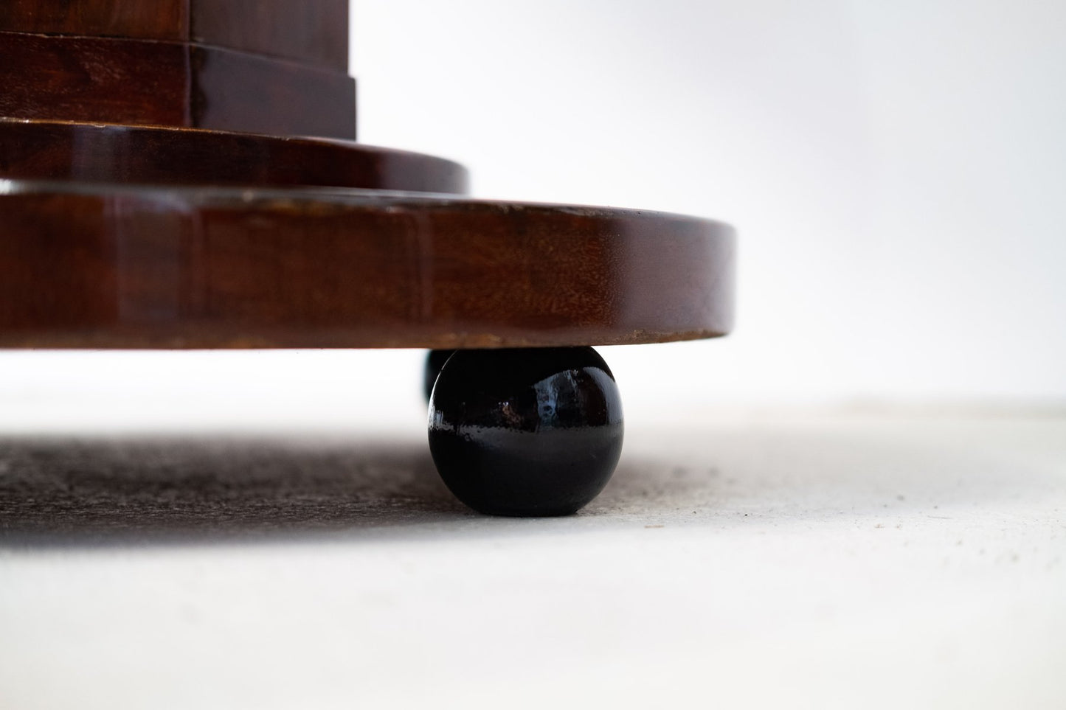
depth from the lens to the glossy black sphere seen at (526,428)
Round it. Around 54 centimeters.
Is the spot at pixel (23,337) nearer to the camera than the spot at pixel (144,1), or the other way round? The spot at pixel (23,337).
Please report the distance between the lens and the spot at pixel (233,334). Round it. Around 50 centimeters.
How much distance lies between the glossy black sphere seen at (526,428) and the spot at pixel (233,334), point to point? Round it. Around 10 centimeters.
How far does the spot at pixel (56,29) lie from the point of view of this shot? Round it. Around 59 centimeters.
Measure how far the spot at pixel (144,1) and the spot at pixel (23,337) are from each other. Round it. Around 15 centimeters.
